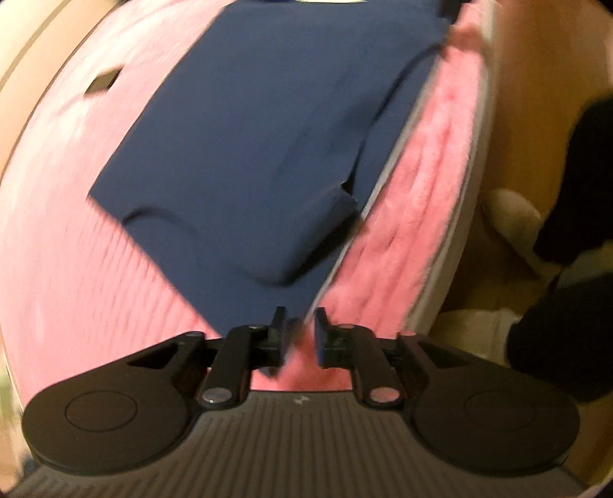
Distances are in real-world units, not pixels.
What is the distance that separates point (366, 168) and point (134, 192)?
10.06 inches

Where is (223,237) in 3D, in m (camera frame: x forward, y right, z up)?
(0.239, -0.066, 0.007)

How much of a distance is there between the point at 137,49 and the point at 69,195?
14.57 inches

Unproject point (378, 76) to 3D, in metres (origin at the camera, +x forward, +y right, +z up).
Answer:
(0.219, 0.069, 0.153)

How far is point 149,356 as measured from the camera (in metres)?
0.079

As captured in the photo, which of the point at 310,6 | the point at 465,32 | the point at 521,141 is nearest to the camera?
the point at 465,32

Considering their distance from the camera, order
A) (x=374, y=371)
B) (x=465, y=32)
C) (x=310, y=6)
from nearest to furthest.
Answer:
(x=374, y=371)
(x=465, y=32)
(x=310, y=6)

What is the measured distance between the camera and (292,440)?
48 millimetres

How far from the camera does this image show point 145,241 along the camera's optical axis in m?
0.278

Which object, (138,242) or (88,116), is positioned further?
(88,116)

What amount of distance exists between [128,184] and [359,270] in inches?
11.10

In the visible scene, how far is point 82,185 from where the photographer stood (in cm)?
35.7

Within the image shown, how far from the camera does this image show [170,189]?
10.61 inches

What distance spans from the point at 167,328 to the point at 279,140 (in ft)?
0.677

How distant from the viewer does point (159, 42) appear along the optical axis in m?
0.416

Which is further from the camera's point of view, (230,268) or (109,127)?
(109,127)

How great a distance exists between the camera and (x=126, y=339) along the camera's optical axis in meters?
0.263

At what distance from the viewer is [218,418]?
5.4cm

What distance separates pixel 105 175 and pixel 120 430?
385 mm

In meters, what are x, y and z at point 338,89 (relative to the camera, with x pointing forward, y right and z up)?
(0.229, 0.033, 0.141)

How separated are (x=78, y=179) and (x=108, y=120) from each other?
0.117 metres

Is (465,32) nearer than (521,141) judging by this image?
Yes

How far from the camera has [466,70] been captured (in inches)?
7.84
